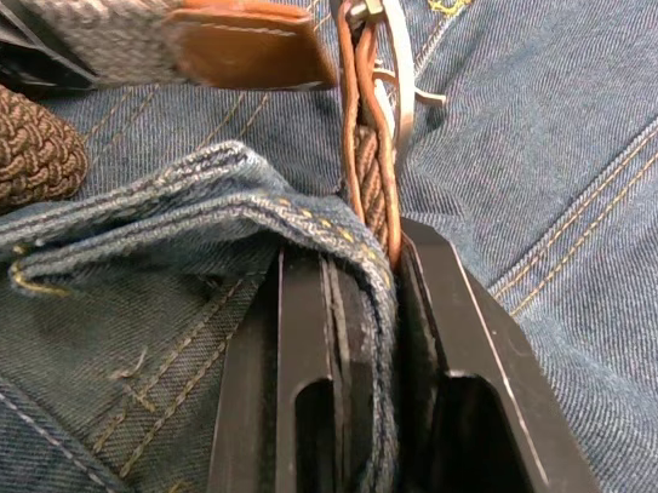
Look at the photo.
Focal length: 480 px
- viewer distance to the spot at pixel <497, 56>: 0.15 meters
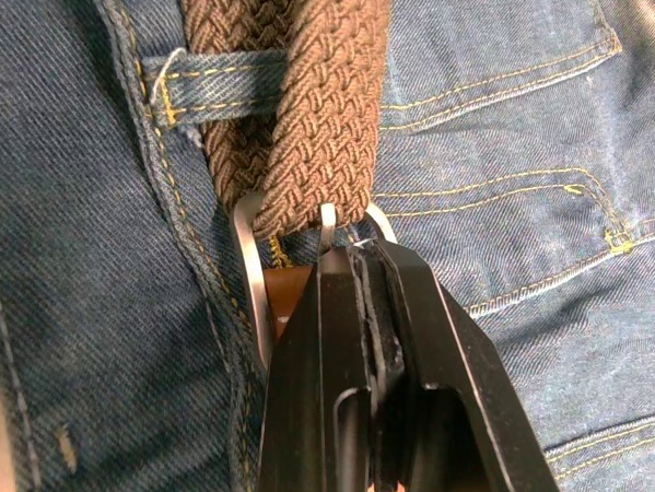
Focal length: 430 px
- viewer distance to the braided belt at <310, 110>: 0.09 meters
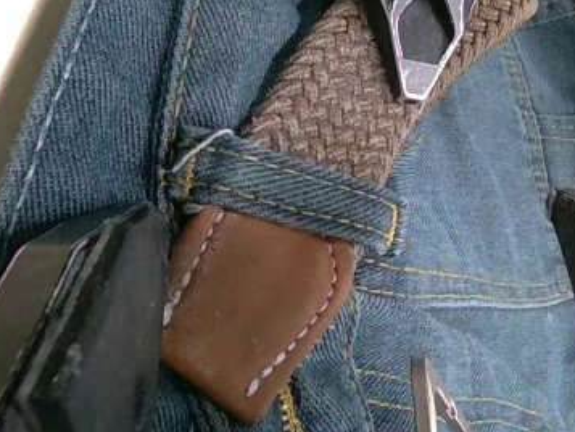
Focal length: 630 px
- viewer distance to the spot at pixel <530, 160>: 0.31 meters
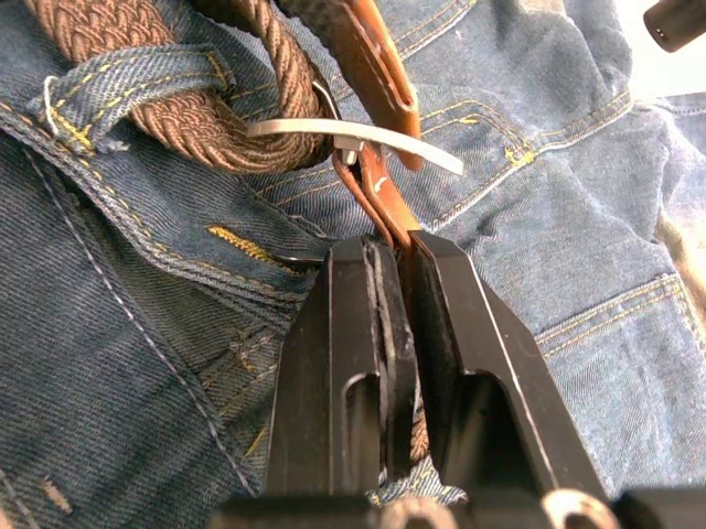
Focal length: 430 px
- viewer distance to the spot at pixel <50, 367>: 0.08 meters
